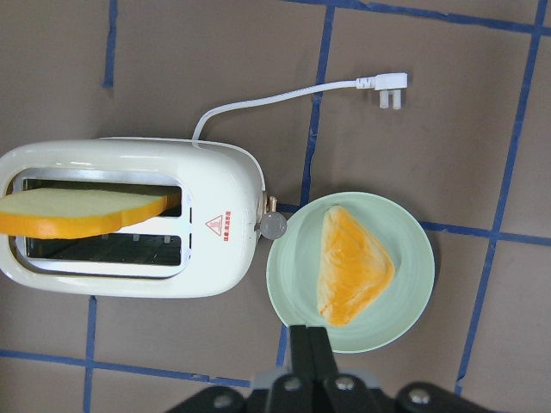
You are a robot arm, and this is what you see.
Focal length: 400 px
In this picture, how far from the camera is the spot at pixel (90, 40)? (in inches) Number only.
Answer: 17.9
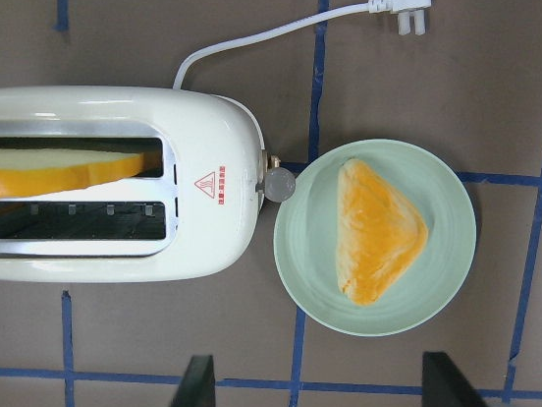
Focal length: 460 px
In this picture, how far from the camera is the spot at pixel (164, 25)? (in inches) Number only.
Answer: 16.9
